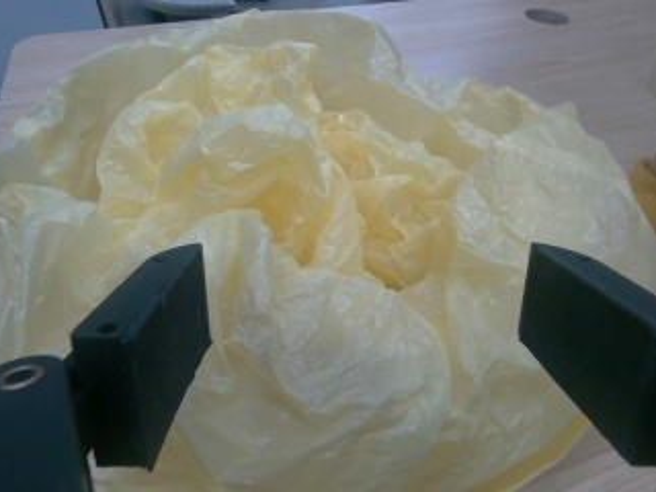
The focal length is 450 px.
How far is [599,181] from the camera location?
0.542ft

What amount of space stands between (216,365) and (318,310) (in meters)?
0.04

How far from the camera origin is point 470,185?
0.17m

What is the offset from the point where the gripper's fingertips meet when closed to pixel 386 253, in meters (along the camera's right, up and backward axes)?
(0.019, 0.003, -0.090)

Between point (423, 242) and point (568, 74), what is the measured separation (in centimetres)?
31.4

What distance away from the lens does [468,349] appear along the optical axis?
0.453 ft

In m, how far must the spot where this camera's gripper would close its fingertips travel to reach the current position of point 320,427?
0.04

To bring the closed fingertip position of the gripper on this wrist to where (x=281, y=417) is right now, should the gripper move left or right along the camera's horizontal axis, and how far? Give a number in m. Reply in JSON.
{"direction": "left", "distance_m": 0.021}

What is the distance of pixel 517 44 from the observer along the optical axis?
450 millimetres

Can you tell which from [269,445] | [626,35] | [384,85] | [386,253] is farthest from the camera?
[626,35]

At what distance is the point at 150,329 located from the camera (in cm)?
6.8

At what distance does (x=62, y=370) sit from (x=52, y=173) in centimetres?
15.1

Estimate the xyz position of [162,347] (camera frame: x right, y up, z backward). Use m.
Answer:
(-0.027, -0.017, -0.073)

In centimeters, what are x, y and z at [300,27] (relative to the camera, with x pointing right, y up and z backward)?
(-1.5, 12.1, -24.4)

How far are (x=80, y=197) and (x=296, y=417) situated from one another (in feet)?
0.47

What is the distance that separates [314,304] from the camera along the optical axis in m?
0.14

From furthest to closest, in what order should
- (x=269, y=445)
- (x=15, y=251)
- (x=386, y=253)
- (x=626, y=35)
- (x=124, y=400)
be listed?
(x=626, y=35) > (x=386, y=253) > (x=15, y=251) > (x=269, y=445) > (x=124, y=400)

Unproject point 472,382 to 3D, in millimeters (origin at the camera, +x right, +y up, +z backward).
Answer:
(41, -39, -128)

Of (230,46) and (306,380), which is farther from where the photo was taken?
(230,46)

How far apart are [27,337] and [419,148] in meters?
0.17

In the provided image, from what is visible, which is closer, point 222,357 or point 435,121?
point 222,357

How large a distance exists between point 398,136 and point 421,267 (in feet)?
0.23

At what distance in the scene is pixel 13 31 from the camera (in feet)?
4.01

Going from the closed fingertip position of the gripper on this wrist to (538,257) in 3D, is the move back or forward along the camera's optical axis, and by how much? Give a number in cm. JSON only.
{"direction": "back", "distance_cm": 2.0}

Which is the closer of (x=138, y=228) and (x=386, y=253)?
(x=138, y=228)

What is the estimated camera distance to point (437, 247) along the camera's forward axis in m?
0.18

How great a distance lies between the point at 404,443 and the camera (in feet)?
0.40
